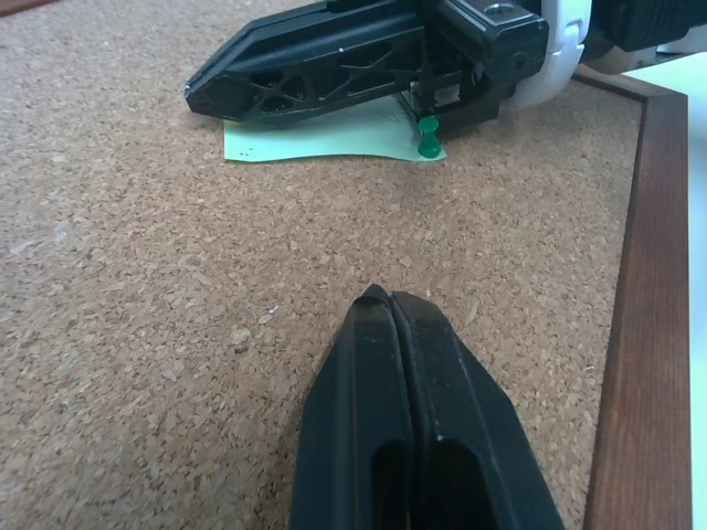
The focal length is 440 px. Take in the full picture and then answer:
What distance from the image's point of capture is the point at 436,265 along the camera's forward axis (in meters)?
0.118

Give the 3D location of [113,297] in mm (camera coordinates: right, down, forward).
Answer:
(-56, 7, 99)

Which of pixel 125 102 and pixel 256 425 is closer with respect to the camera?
pixel 256 425

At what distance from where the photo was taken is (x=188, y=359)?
0.092m

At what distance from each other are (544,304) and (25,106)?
17.3cm

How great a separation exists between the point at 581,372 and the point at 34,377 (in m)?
0.119

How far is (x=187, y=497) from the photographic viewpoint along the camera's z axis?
0.249ft

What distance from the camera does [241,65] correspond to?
0.129 meters

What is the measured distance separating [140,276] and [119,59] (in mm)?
114

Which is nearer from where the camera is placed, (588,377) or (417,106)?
(588,377)

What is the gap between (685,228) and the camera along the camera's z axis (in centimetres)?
14.1

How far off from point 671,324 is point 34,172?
0.180m

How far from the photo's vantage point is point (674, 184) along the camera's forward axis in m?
0.156

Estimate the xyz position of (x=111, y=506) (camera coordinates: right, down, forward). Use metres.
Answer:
(-0.042, 0.041, 0.074)

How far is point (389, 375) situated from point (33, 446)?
6.7 cm

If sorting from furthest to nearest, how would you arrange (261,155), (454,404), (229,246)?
(261,155), (229,246), (454,404)

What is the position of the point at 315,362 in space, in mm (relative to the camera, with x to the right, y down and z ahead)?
(-9, 21, 95)

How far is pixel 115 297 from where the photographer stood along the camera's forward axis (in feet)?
0.326

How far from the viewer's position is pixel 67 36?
6.85 inches

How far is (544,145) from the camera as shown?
16.4 cm

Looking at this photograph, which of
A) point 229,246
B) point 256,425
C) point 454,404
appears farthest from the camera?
point 229,246

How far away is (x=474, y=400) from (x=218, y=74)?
118 mm

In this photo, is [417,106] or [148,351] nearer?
[148,351]
